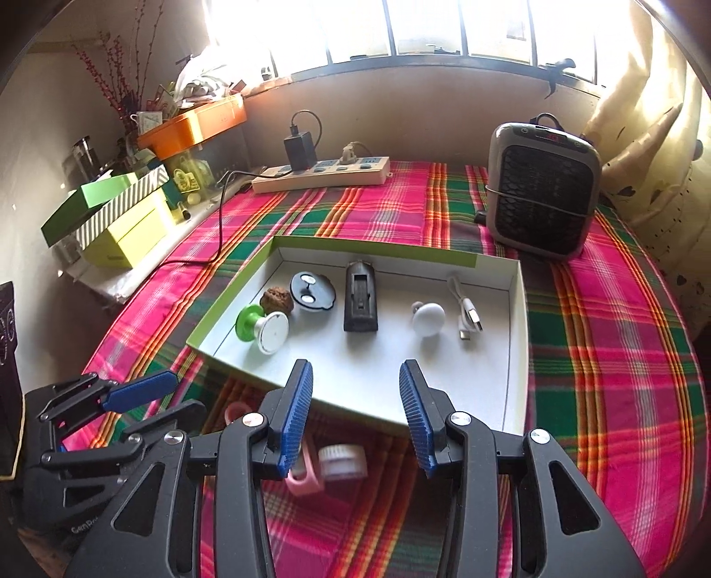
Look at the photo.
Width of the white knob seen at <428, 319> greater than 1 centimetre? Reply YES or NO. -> YES
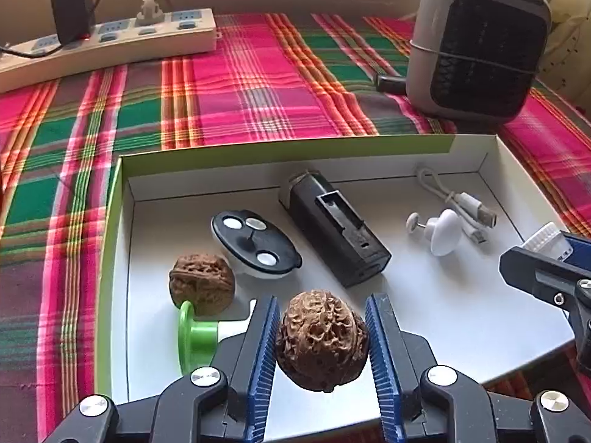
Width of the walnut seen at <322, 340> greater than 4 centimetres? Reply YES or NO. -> NO
